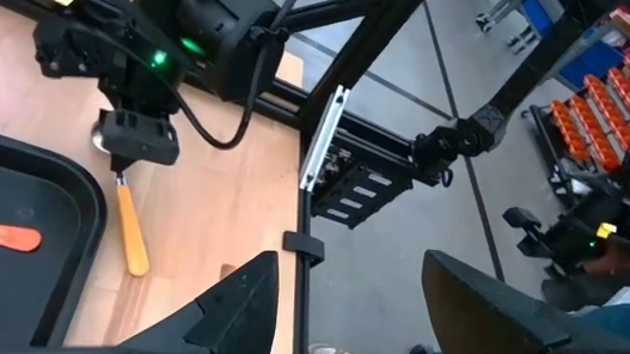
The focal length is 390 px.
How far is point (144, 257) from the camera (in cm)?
38.3
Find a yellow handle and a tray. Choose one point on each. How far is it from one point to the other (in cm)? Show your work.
Yellow handle: pixel (136, 254), depth ≈ 38.0 cm
Tray: pixel (8, 291), depth ≈ 31.4 cm
Difference in the image plane ≈ 7.8 cm
Depth difference = 38.0 − 31.4 = 6.6 cm
Straight-line distance = √(difference in the image plane² + depth difference²) = √(7.8² + 6.6²) = 10.2 cm
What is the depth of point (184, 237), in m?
0.418
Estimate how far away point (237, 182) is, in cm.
49.2
